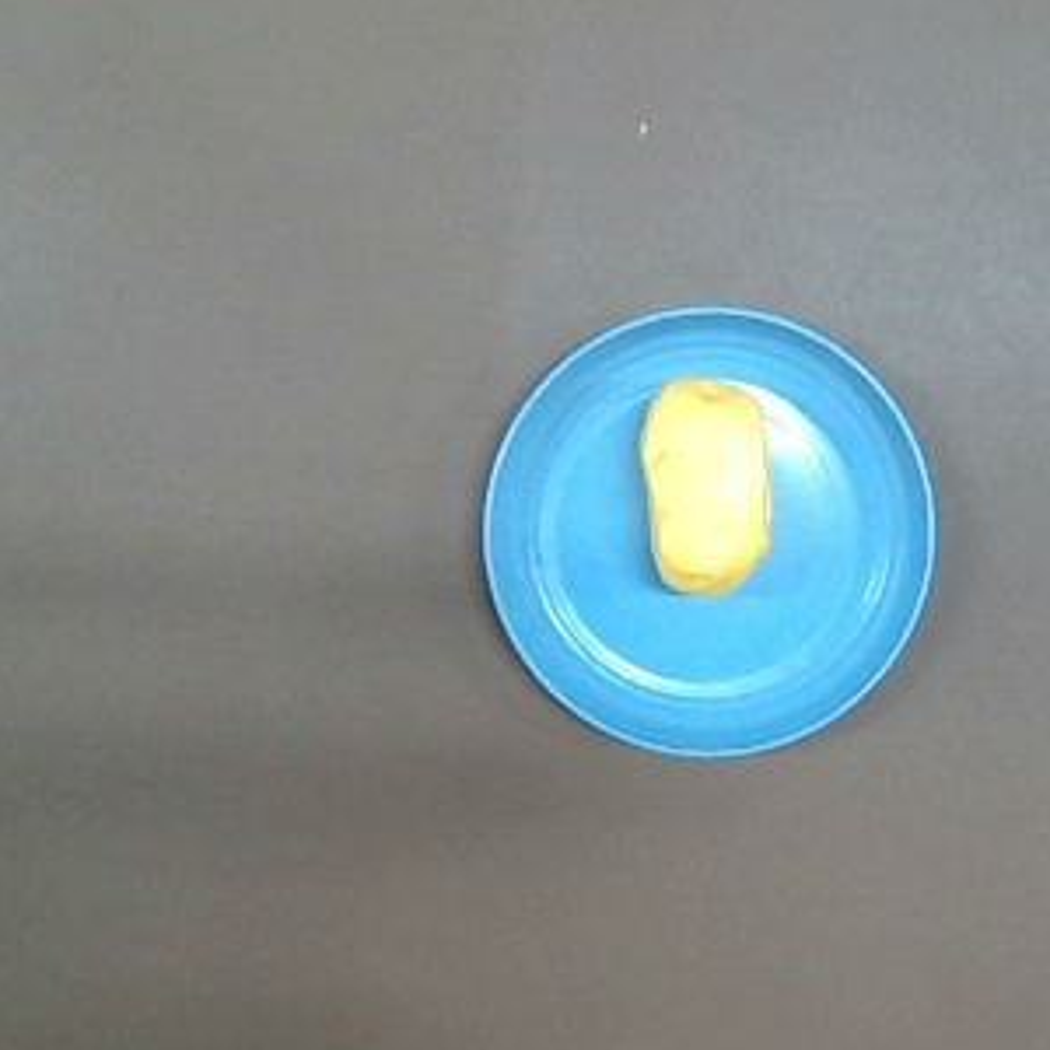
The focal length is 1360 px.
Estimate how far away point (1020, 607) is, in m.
0.61
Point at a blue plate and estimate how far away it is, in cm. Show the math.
Position in the image: (750, 670)
Opposite edges: (484, 532), (932, 532)
Apparent size = 932 - 484 = 448 px
Physical size ≈ 19.5 cm
Distance = focal length * physical size / apparent size = 1360 * 19.5 / 448 = 59.2 cm
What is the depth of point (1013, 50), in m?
0.58
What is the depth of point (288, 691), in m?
0.62
